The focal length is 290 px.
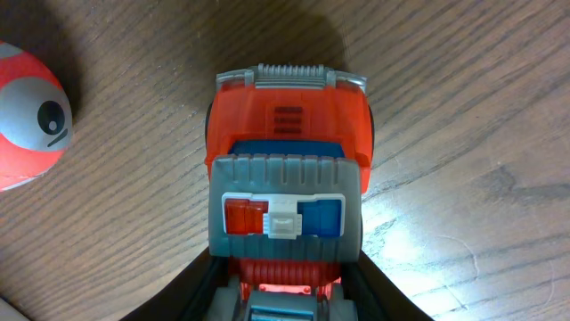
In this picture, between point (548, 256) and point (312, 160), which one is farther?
point (548, 256)

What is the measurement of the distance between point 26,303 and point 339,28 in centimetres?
24.4

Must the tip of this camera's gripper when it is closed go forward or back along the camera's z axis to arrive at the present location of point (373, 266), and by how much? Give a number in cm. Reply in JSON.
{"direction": "back", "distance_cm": 1.7}

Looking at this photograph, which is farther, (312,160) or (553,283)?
(553,283)

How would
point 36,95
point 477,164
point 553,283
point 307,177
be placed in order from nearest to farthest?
point 307,177
point 36,95
point 477,164
point 553,283

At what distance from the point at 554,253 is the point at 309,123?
0.535 ft

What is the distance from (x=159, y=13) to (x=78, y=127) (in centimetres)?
6.8

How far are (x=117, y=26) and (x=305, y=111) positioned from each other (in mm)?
93

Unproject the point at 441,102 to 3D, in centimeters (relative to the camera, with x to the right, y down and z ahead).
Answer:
(7.0, -2.5, 12.7)

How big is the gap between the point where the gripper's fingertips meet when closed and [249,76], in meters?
0.063

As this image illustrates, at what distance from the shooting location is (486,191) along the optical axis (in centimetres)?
14.2

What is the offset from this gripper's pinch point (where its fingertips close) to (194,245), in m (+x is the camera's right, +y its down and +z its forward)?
(-0.049, 0.013, 0.066)

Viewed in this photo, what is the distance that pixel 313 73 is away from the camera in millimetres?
95

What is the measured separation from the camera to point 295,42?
0.121 m

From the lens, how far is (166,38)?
4.82 inches

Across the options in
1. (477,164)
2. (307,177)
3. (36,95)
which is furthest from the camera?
(477,164)

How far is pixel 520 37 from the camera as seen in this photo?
117 millimetres

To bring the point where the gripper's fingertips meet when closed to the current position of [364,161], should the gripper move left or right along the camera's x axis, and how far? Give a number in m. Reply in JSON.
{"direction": "right", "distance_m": 0.026}

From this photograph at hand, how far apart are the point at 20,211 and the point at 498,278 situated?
268 mm

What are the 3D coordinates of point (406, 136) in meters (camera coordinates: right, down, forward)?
(0.058, -0.010, 0.134)

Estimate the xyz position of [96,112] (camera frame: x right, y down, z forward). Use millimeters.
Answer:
(-88, -22, 135)

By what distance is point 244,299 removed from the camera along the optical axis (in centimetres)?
8.1

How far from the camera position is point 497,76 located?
122 millimetres

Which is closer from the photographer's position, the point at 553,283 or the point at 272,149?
the point at 272,149

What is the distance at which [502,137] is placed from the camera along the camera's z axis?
13.2cm

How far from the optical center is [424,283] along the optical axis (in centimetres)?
16.4

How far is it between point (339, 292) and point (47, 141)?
0.115m
